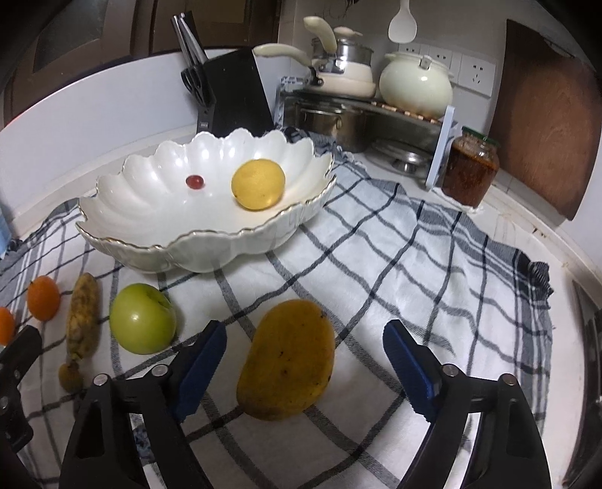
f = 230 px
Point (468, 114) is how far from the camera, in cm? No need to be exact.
Approximately 36 cm.
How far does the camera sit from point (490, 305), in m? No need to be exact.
Approximately 0.18 m.
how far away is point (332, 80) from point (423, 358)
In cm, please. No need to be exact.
Approximately 52 cm.
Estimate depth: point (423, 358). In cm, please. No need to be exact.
Approximately 7 cm.
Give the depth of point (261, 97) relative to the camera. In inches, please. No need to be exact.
Approximately 15 in.
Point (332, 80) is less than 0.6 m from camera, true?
Yes.
